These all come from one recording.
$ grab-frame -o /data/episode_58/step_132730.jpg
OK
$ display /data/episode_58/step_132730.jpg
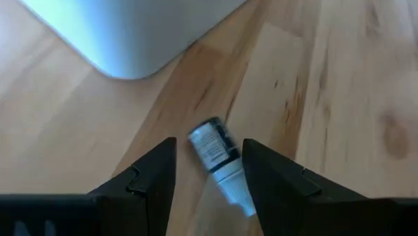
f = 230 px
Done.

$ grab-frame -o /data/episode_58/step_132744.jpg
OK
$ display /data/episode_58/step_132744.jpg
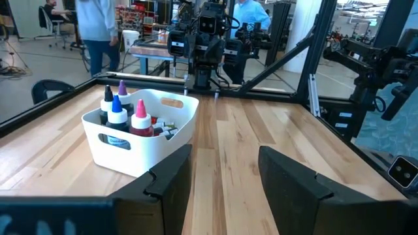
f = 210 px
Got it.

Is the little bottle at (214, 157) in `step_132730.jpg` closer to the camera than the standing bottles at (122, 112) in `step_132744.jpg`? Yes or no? yes
